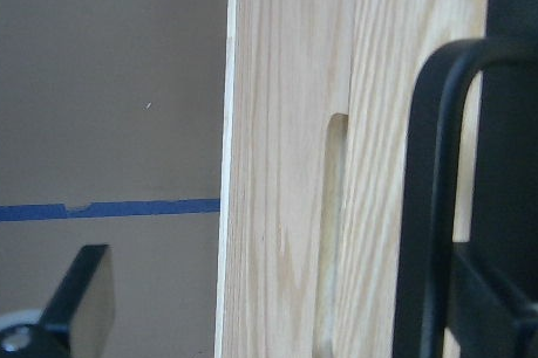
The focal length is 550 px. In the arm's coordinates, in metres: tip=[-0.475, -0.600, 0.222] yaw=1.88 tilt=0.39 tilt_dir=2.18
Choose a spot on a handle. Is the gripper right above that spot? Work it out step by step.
Handle: pixel (431, 236)
Where the gripper would land: (137, 158)
Gap right in the picture ≈ 0.025 m
Gap up in the picture ≈ 0.014 m (measured in the arm's xy plane; from this camera angle, the point appears below the landing spot)
Picture right, in the arm's axes = (cos(yaw), sin(yaw)) = (cos(1.88), sin(1.88)) = (-0.304, 0.953)
Picture up, in the arm's axes = (-sin(yaw), cos(yaw)) = (-0.953, -0.304)
Move = gap right × picture right + gap up × picture up = 0.025 × (-0.304, 0.953) + 0.014 × (-0.953, -0.304) = (-0.021, 0.020) m
Goal = tip + move = (-0.475, -0.600) + (-0.021, 0.020) = (-0.496, -0.580) m
Distance to move = √((-0.021)² + 0.020²) = 0.029 m
Lined up (within 0.02 m)? 0.029 ≥ 0.02, so no
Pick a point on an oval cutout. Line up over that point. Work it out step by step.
Oval cutout: pixel (328, 246)
Where the gripper would land: (137, 158)
Gap right in the picture ≈ 0.057 m
Gap up in the picture ≈ -0.022 m
Picture right, in the arm's axes = (cos(yaw), sin(yaw)) = (cos(1.88), sin(1.88)) = (-0.304, 0.953)
Picture up, in the arm's axes = (-sin(yaw), cos(yaw)) = (-0.953, -0.304)
Move = gap right × picture right + gap up × picture up = 0.057 × (-0.304, 0.953) + (-0.022) × (-0.953, -0.304) = (0.004, 0.061) m
Goal = tip + move = (-0.475, -0.600) + (0.004, 0.061) = (-0.471, -0.539) m
Distance to move = √(0.004² + 0.061²) = 0.061 m
Already lined up (within 0.02 m)? 0.061 ≥ 0.02, so no
